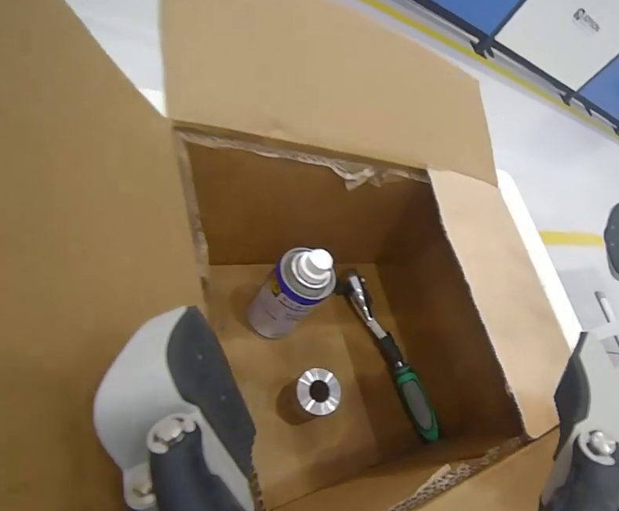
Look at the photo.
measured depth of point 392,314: 42.5 cm
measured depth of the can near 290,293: 28.4 cm
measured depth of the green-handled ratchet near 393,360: 37.4 cm
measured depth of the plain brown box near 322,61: 29.0 cm
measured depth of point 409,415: 35.8 cm
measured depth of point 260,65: 26.5 cm
